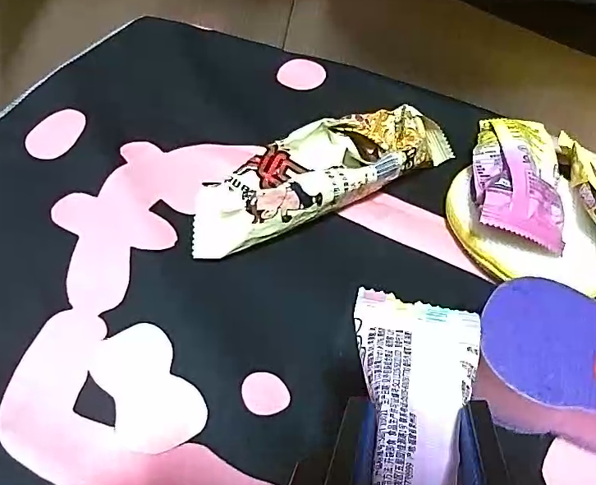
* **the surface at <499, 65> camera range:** 321 mm
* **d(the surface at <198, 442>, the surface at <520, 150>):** 221 mm
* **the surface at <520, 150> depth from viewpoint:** 259 mm
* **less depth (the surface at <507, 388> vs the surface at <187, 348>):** The surface at <507, 388>
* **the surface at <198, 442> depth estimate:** 176 mm
